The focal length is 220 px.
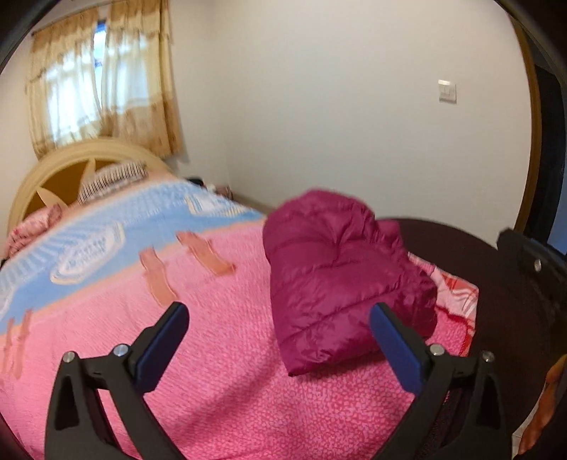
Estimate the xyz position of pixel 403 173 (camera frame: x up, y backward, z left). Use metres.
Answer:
(0.356, -0.944, -0.657)

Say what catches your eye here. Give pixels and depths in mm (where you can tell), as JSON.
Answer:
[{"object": "cream headboard", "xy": [71, 170]}, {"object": "pink bedspread", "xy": [220, 354], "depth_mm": 265}, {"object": "magenta quilted puffer jacket", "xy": [336, 276], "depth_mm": 272}]

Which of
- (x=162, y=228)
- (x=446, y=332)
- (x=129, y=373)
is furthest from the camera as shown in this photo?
(x=162, y=228)

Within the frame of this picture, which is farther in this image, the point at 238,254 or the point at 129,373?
the point at 238,254

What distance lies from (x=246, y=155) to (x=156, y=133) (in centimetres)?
85.8

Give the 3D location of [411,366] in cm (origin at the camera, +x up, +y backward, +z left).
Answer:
(-4.7, -6.0, -5.1)

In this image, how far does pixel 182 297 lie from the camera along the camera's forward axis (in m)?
0.350

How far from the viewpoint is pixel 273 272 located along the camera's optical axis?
0.332m

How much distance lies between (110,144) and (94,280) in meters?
1.522

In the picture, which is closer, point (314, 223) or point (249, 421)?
point (249, 421)

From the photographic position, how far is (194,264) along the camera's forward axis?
1.417 ft

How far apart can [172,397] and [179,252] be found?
1.134 ft

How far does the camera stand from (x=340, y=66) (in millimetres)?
873

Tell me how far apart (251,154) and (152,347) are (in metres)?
1.897

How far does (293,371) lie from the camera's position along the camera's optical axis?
0.724 ft

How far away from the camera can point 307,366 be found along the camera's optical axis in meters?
0.216

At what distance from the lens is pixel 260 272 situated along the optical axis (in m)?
0.389

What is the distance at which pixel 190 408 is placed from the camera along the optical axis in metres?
0.195
